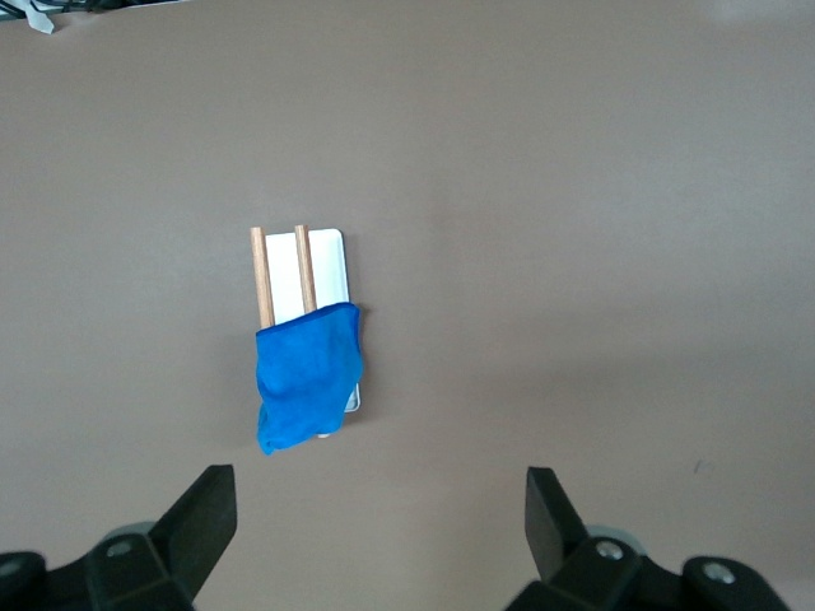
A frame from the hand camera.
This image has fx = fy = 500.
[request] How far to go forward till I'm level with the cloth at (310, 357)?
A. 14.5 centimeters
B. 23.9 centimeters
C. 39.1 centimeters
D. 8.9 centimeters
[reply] C
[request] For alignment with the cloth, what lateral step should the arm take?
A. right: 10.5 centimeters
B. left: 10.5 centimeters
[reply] B
